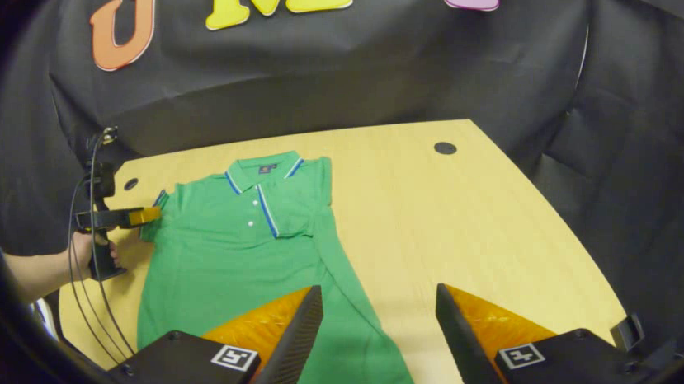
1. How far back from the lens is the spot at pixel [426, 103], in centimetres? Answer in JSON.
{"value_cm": 64.2}
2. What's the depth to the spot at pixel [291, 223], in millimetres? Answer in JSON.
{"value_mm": 435}
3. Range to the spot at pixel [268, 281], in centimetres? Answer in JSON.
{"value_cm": 35.7}
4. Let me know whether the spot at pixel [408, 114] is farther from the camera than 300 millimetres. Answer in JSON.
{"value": true}
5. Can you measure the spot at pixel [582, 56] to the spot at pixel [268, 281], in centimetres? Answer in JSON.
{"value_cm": 104.8}
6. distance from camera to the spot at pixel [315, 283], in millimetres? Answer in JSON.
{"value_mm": 350}
